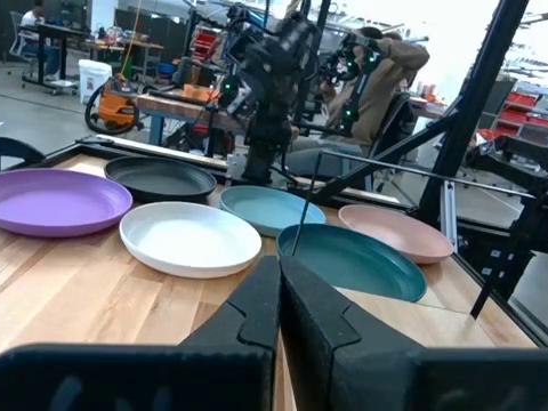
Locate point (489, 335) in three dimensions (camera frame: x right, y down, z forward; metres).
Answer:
(0.262, 0.158, 0.466)

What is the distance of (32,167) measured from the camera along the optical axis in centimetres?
59.0

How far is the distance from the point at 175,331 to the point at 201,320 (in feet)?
0.10

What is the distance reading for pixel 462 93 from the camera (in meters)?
0.74

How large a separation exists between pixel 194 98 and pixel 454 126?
147.0 cm

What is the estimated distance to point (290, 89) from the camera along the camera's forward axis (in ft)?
2.04

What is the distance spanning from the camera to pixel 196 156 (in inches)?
33.37

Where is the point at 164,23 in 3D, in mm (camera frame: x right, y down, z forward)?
(-1377, -2294, 4555)

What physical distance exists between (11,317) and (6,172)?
0.29 m

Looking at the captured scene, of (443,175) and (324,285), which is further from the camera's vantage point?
(443,175)

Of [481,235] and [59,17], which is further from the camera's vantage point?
[59,17]

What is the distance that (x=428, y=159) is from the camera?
0.81 metres

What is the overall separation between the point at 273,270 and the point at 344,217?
2.073 feet

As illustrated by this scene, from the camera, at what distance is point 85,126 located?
3963 millimetres

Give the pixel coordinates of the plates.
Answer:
(191, 238)

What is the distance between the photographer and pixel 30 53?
4777mm

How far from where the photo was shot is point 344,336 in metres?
0.06

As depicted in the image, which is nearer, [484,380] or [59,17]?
[484,380]
